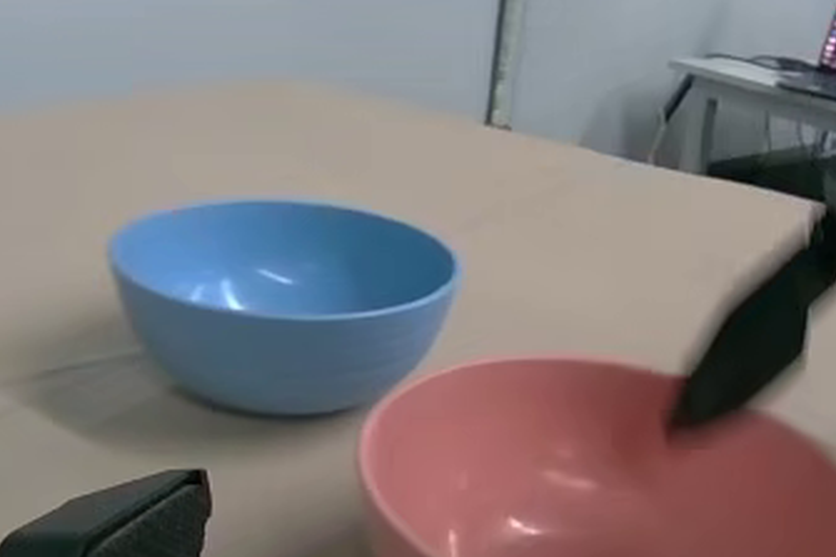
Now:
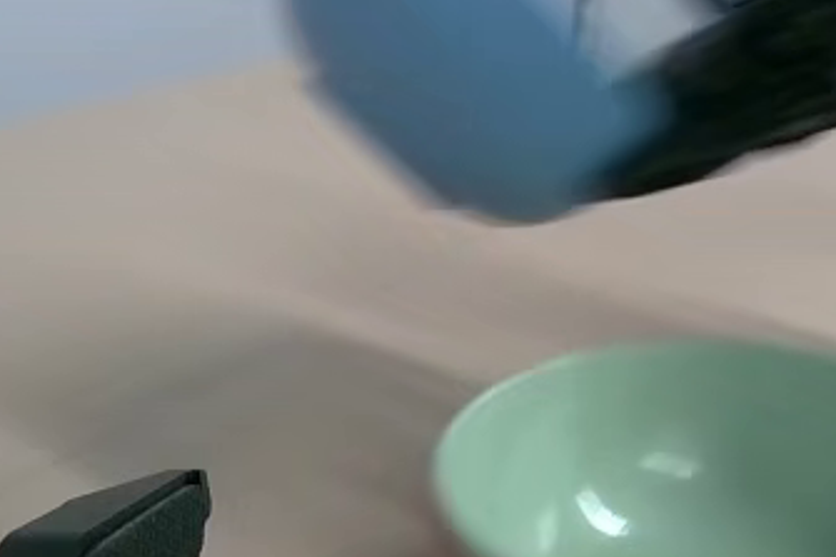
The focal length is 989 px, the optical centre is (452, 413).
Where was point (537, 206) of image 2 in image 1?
moved
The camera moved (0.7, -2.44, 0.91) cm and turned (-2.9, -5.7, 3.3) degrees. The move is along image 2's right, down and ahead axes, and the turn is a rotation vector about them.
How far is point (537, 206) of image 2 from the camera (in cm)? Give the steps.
Same point in image 1: it moved, so can't triangulate
Depth ~ 28.3 cm
